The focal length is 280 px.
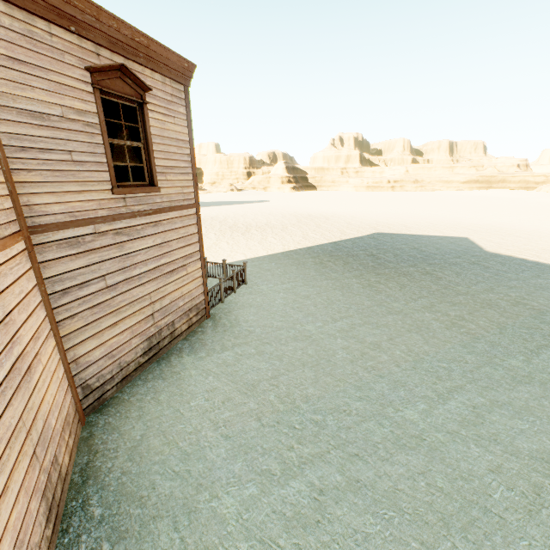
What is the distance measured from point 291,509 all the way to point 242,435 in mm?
1439

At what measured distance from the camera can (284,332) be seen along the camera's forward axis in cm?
832

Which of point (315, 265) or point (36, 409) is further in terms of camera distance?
point (315, 265)

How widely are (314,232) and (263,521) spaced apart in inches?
835

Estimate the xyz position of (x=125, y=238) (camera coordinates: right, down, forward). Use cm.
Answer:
(-314, -77, 579)

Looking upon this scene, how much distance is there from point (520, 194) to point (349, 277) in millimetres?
76422

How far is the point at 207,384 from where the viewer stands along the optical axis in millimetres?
6223

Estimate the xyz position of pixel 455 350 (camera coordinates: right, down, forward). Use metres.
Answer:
(4.88, 2.03, 7.42)

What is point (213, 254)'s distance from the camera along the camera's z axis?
659 inches

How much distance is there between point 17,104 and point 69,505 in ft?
18.8

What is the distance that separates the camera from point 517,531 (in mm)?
3621

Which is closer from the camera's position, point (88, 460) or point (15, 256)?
point (15, 256)

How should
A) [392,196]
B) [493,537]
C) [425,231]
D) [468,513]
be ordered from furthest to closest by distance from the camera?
[392,196] > [425,231] > [468,513] > [493,537]

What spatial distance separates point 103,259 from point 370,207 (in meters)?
42.7

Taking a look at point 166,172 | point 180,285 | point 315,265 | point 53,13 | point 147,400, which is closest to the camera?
point 53,13

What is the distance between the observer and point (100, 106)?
4.93 m

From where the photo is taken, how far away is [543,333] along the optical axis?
8.21 m

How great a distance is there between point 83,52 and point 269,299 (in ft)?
26.7

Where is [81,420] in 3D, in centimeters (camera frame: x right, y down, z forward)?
(-362, 272, 513)

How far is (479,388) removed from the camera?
6086 millimetres

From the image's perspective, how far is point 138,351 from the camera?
6.46 metres

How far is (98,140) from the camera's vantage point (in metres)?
5.00

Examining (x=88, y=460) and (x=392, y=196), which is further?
(x=392, y=196)
